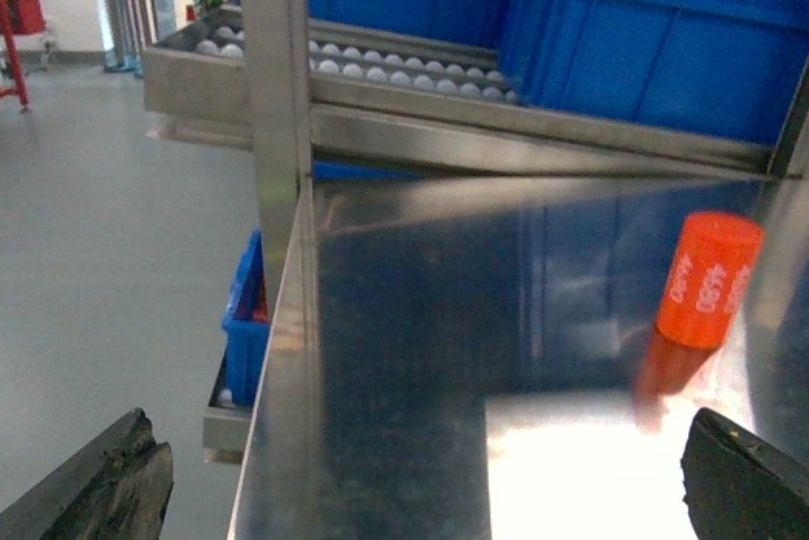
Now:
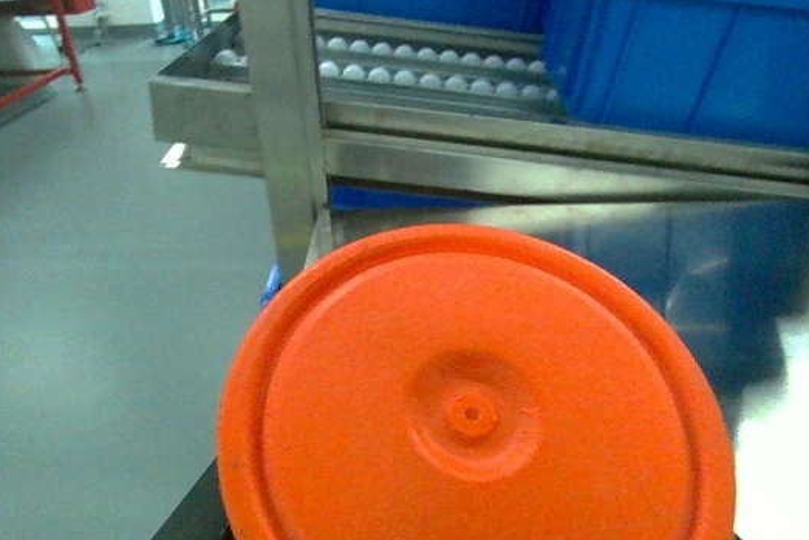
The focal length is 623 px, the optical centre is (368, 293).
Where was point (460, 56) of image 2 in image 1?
[424, 63]
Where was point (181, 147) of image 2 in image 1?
[167, 120]
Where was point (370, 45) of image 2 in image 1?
[341, 50]
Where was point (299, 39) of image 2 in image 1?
[292, 8]
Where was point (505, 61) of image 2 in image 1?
[465, 69]
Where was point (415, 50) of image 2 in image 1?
[382, 56]
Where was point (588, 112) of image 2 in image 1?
[547, 100]
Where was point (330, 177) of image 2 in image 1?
[314, 147]
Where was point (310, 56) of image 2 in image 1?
[302, 32]
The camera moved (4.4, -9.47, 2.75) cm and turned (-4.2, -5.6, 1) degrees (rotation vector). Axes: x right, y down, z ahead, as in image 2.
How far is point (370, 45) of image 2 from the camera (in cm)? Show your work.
In image 1: (341, 50)
Lens distortion: small
Corrected for the turn = (341, 50) rotated by (4.2, 5.6, -1) degrees = (397, -4)
Parallax in y = -4 - 45 = -49 px
Pixels from centre = -4 - 293 = -297 px
Depth = (focal length · move down - pixels from centre · move ahead) / parallax = (623 · (-9.47) - (-297) · 2.75) / (-49) = (-5899.81 - (-816.75)) / (-49) = -5083.06 / (-49) = 103.7 cm
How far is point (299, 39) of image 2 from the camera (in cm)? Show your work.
In image 1: (292, 8)
Lens distortion: small
Corrected for the turn = (292, 8) rotated by (4.2, 5.6, -1) degrees = (346, -46)
Parallax in y = -46 - 39 = -85 px
Pixels from centre = -46 - 293 = -339 px
Depth = (focal length · move down - pixels from centre · move ahead) / parallax = (623 · (-9.47) - (-339) · 2.75) / (-85) = (-5899.81 - (-932.25)) / (-85) = -4967.56 / (-85) = 58.4 cm
